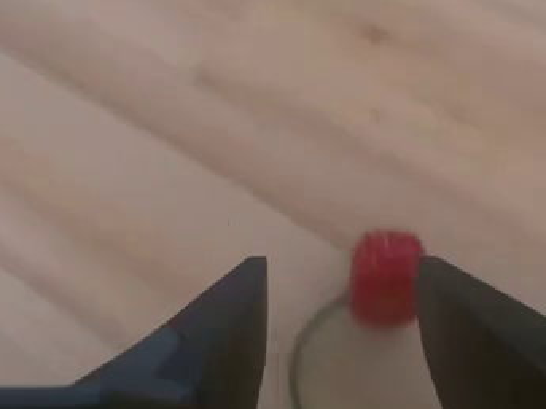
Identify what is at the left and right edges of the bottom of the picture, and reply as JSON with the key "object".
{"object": "dark gripper fingers"}

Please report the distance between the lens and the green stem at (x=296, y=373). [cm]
13.6 cm

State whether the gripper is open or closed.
The gripper is open, with a gap between its fingers.

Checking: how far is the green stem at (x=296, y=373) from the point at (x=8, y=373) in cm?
7.9 cm

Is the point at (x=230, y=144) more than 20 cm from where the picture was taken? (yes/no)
no

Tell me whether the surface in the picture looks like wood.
Yes, it looks like pale wood.

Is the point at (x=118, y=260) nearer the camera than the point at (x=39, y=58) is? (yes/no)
yes

